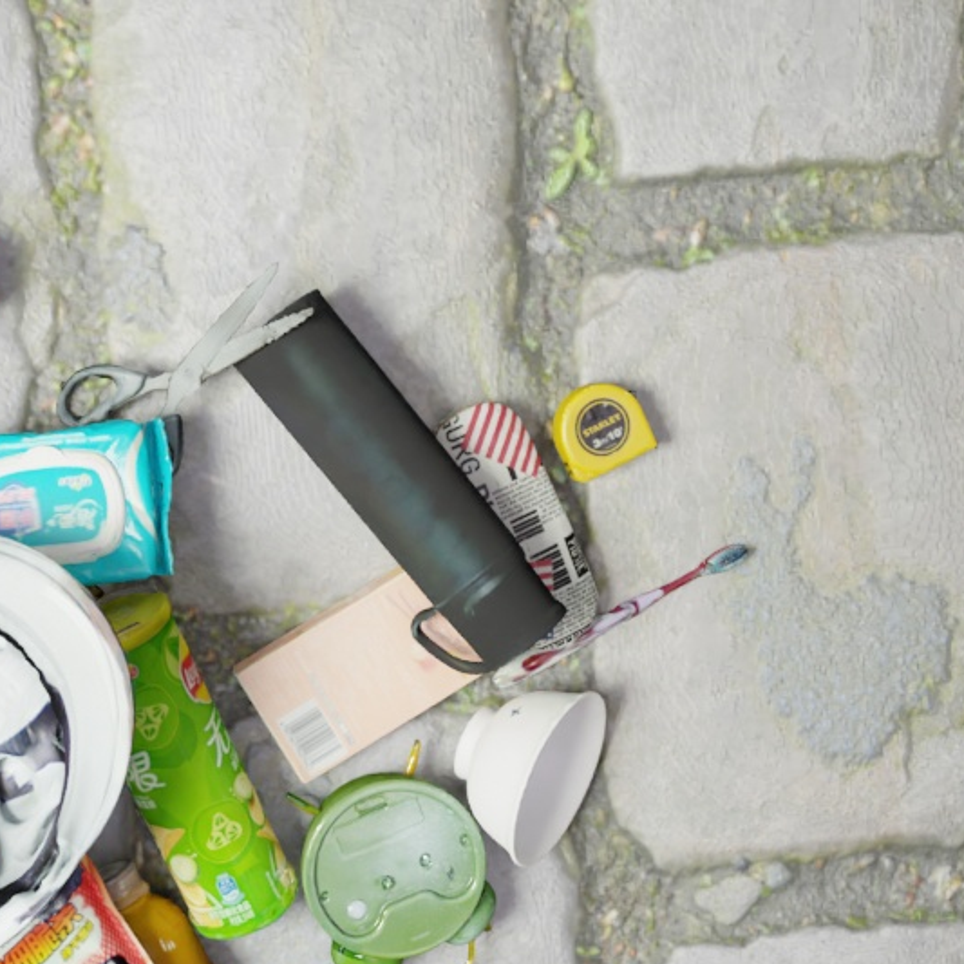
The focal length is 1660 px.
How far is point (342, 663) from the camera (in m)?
1.032
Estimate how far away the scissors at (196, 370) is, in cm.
96.7
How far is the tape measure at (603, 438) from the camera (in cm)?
104.3
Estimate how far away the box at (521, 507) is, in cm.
104.3
